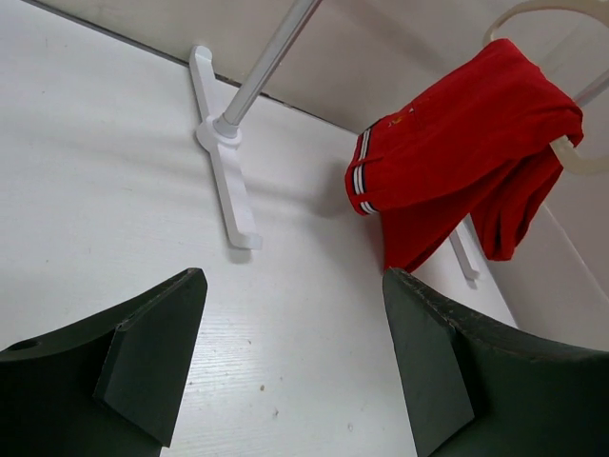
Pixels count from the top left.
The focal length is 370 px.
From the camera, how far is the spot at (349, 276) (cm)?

~52.4 cm

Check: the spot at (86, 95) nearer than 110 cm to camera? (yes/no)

Yes

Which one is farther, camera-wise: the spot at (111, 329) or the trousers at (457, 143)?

The trousers at (457, 143)

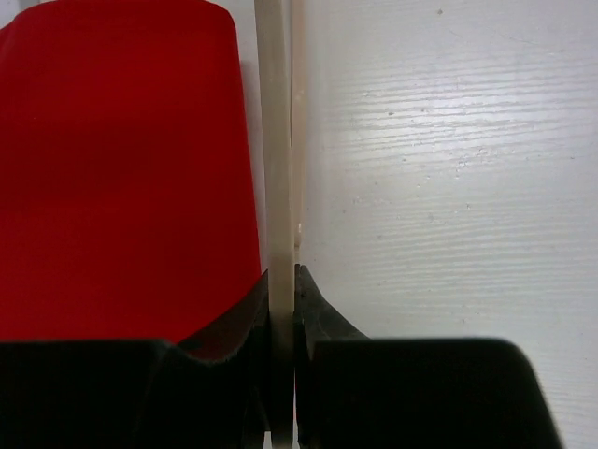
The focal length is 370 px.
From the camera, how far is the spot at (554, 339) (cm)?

~20.2 cm

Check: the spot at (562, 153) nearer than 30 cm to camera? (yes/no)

Yes

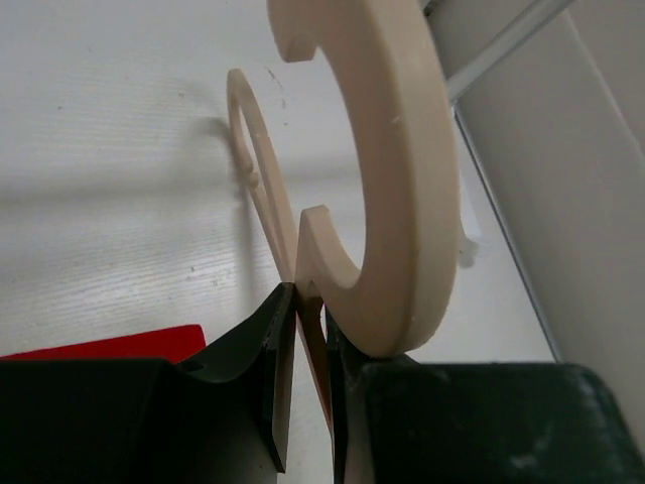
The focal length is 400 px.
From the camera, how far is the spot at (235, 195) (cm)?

~30.7 cm

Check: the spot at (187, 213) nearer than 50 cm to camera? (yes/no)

Yes

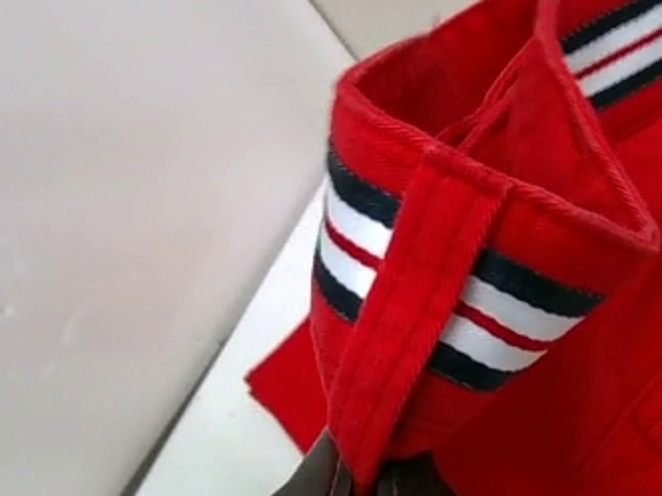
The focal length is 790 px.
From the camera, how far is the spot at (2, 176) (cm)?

~73.3 cm

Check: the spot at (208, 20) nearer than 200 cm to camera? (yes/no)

Yes

